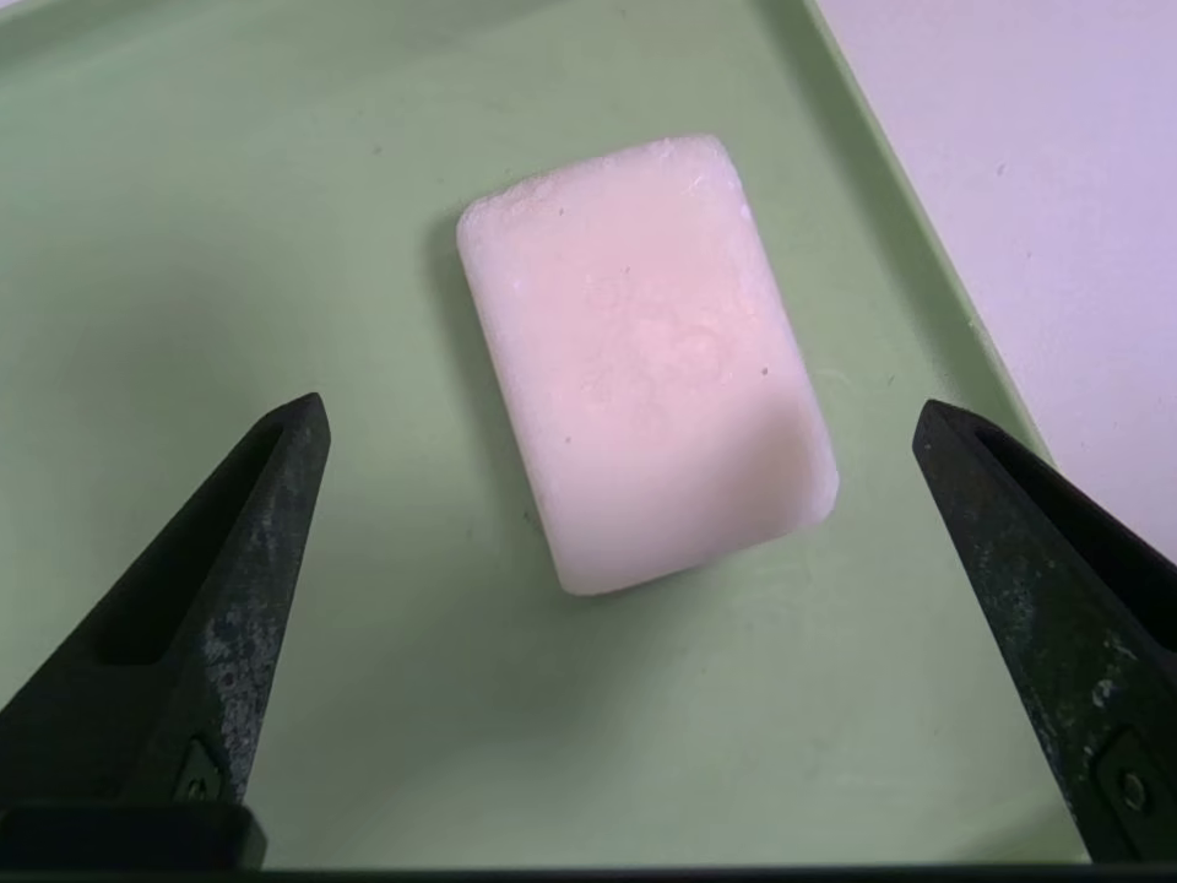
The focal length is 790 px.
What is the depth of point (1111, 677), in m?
0.077
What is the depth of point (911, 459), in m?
0.180
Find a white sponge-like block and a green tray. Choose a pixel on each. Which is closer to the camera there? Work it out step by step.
White sponge-like block: at (643, 356), depth: about 15.3 cm
Green tray: at (21, 367), depth: about 17.8 cm
Depths: 15.3 < 17.8
Closer to the camera: white sponge-like block
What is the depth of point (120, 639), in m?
0.077
